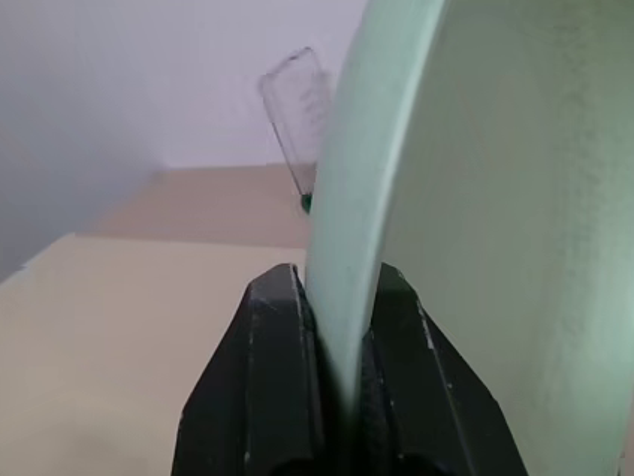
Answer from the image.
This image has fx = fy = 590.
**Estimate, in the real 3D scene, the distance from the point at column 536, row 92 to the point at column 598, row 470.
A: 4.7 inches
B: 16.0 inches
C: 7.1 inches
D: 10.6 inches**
A

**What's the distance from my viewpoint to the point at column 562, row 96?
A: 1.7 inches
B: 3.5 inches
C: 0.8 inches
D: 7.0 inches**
D

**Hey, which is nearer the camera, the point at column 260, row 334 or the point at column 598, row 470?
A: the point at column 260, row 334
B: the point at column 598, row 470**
A

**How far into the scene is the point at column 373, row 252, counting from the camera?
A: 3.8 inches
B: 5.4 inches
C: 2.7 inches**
C

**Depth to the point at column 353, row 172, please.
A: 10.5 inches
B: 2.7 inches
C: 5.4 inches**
B

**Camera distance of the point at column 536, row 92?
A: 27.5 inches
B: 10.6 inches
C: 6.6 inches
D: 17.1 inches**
C

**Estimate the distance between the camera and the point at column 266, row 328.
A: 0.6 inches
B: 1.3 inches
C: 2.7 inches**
C

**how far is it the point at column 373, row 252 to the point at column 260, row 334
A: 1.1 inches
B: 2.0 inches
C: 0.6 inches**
C

